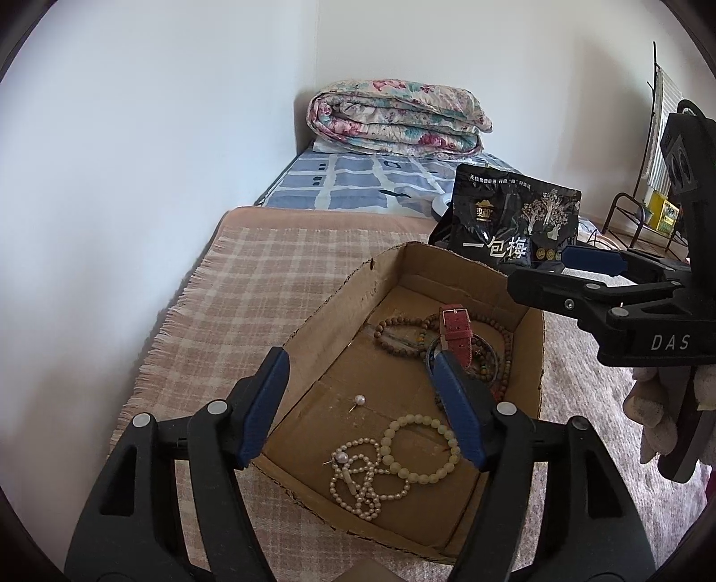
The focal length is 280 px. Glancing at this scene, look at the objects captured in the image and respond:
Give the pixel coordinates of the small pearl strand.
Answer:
(358, 475)

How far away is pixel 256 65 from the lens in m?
0.444

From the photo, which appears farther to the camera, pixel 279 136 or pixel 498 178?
pixel 279 136

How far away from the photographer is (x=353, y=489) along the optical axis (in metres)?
0.145

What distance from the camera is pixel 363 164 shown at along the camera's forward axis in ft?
2.824

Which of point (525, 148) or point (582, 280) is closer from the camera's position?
point (582, 280)

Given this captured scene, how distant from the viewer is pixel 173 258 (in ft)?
0.986

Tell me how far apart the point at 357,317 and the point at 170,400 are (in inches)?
7.76

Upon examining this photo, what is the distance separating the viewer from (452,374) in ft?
0.316

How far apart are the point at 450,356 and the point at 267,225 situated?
1.322ft

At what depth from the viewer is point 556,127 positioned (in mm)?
1255

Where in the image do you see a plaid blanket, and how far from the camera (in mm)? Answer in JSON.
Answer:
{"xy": [250, 286], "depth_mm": 323}

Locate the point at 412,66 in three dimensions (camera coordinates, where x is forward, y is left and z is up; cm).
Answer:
(112.8, -28.9, 116.1)

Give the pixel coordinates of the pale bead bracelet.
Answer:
(420,447)

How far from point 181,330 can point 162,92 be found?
28.4 centimetres

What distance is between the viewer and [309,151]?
1.018m

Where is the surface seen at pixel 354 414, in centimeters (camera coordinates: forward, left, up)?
(19.9, 0.3, -10.4)

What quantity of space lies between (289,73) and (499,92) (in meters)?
1.233

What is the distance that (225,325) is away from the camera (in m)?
0.270

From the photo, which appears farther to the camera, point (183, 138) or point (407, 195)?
point (407, 195)
